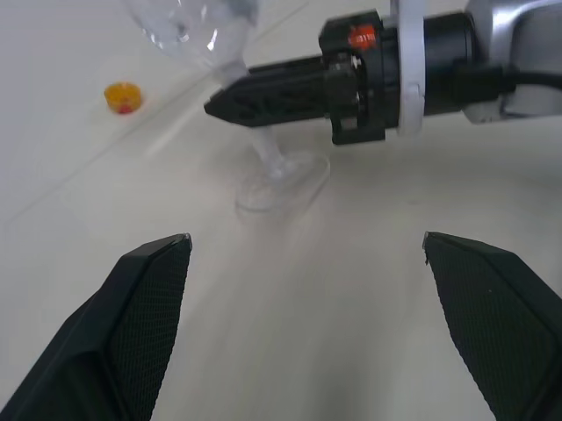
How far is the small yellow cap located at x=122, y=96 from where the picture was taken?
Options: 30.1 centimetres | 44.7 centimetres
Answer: 30.1 centimetres
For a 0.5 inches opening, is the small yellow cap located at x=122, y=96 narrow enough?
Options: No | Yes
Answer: No
